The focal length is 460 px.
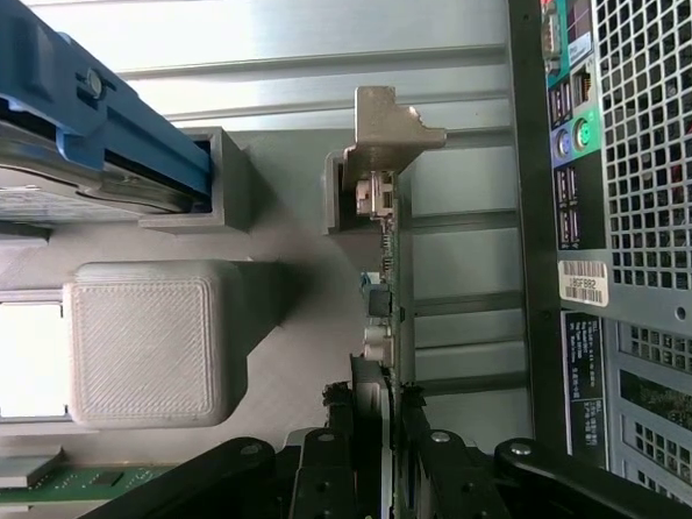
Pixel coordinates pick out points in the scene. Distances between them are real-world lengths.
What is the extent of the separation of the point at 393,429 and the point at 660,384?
11.0 centimetres

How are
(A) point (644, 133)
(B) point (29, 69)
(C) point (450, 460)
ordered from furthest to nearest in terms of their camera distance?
(A) point (644, 133) > (C) point (450, 460) > (B) point (29, 69)

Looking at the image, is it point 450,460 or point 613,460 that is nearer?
point 450,460

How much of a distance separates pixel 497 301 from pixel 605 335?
0.050 m

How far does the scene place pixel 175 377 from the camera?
0.249 feet

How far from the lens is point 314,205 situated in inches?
8.55

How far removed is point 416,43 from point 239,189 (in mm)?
111

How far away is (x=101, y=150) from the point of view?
0.099 meters

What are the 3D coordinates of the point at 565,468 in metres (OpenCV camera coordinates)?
(0.044, 0.042, 0.090)

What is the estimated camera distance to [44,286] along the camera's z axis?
21.4cm

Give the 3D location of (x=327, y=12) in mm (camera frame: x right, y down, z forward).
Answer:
(-9, -119, 221)

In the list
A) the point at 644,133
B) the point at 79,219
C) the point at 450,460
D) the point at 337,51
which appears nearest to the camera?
the point at 450,460

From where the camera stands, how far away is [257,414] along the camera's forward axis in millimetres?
216

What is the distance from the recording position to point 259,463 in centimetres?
9.3

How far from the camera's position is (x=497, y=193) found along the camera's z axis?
222mm

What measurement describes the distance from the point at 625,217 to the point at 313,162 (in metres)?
0.131

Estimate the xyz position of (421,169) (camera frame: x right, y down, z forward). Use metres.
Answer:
(0.037, -0.043, 0.222)

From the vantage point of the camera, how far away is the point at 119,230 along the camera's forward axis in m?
0.216

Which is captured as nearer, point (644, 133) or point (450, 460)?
point (450, 460)

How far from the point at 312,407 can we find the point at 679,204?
16.6 cm

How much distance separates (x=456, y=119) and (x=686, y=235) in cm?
12.0

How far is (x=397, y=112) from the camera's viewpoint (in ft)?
0.309

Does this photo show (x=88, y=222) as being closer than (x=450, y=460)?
No
